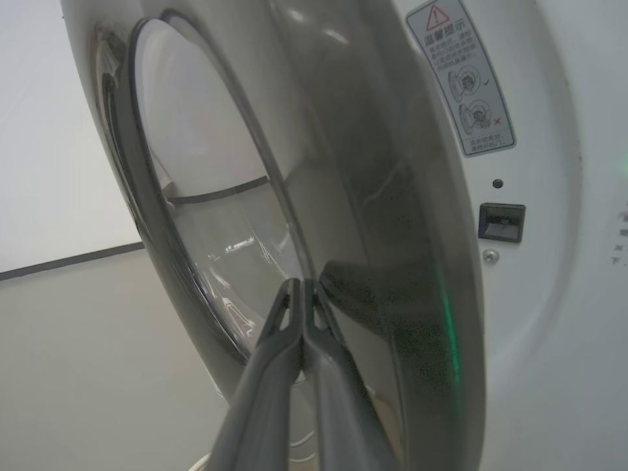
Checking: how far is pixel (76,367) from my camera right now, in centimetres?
81.8 cm
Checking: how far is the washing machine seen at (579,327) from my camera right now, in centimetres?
15.5 cm
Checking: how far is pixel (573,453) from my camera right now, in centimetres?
18.3 cm
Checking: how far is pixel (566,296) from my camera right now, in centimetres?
15.4 cm
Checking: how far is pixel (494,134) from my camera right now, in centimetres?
15.6 cm
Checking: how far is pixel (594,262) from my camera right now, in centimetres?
14.1 cm
